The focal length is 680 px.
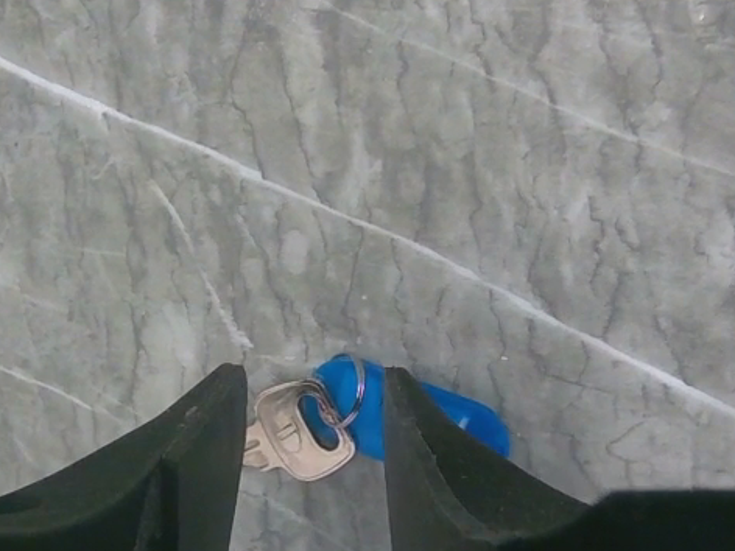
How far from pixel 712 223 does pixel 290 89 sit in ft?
0.306

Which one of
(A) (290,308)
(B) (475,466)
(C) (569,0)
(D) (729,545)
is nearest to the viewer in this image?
(D) (729,545)

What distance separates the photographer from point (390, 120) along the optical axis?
149 mm

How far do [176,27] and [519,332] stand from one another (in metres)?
0.105

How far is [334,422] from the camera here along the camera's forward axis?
15.7cm

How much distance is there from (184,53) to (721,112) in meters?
0.115

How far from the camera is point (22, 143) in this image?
6.63 inches

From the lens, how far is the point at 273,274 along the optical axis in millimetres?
160

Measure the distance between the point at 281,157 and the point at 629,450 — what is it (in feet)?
0.333

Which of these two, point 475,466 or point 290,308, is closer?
point 475,466

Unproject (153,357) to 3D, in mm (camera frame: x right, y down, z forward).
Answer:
(-55, 21, 170)

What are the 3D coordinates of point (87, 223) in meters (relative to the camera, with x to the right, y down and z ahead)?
(-0.071, -0.013, 0.168)

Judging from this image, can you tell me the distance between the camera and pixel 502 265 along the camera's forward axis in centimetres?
14.9

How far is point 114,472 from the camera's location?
0.084 metres

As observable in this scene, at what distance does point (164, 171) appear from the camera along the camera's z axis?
0.162 meters

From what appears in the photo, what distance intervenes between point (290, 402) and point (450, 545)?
10.8 centimetres

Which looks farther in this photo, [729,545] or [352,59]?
[352,59]

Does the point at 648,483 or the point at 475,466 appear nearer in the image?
the point at 475,466

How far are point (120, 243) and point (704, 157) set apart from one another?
0.436 feet

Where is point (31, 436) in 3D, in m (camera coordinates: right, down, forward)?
(-0.094, 0.045, 0.182)

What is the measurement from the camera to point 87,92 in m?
0.163

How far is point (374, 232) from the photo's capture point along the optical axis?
0.154 meters

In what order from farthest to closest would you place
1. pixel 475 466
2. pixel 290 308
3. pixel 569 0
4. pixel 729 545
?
pixel 290 308
pixel 569 0
pixel 475 466
pixel 729 545
